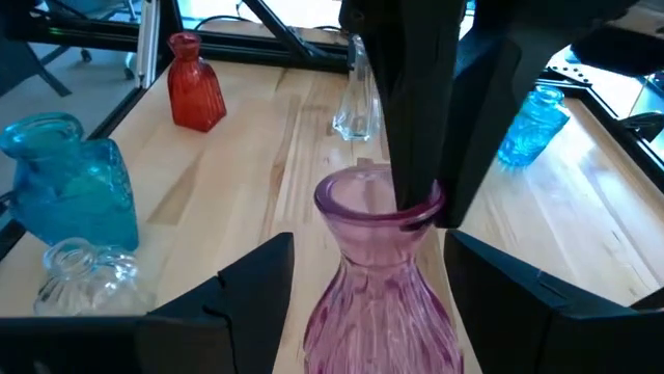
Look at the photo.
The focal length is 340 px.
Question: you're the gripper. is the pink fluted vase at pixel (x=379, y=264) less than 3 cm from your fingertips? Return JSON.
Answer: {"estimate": true}

